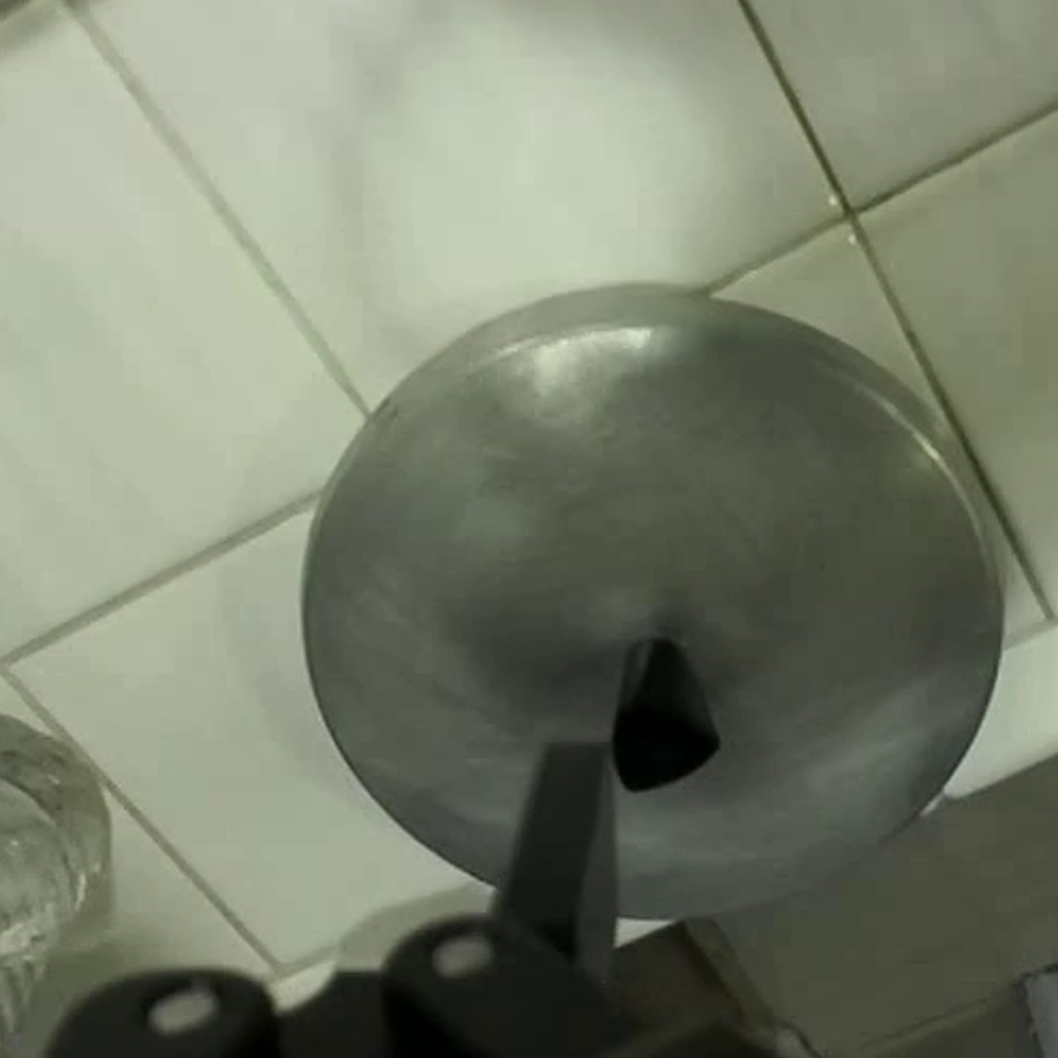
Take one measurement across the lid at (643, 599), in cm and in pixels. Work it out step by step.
True span ≈ 15.0 cm
Endpoints: (316, 515), (993, 689)
Apparent span = √((993 - 316)² + (689 - 515)²) = 699 px
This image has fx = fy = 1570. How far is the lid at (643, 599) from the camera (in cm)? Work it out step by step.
Depth = focal length · true span / apparent span = 1570 · 15.0 / 699 = 33.7 cm
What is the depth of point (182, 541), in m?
0.35
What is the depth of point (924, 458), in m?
0.32
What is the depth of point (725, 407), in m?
0.31
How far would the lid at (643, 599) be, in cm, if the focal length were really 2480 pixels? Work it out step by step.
Depth = focal length · true span / apparent span = 2480 · 15.0 / 699 = 53.2 cm
